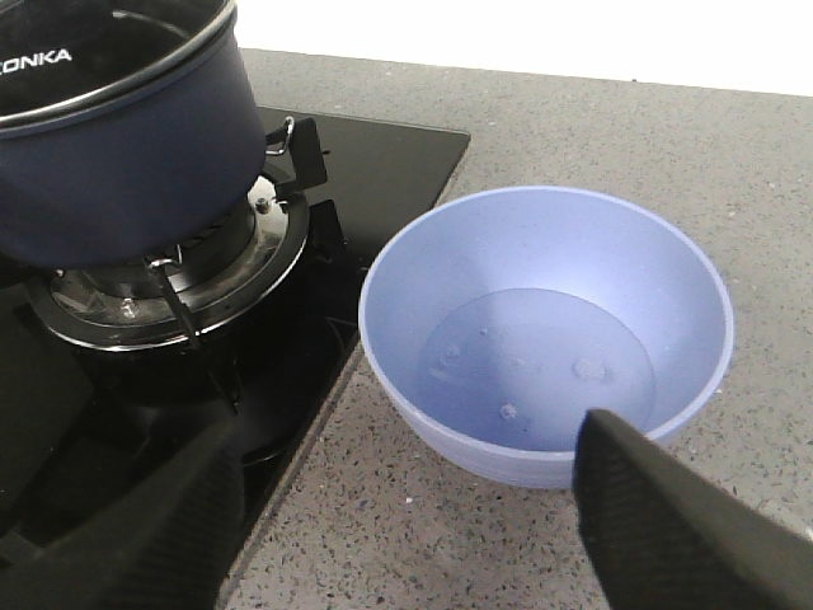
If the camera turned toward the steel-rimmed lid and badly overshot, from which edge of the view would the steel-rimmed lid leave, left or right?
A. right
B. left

A

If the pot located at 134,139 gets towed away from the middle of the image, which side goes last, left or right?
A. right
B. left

A

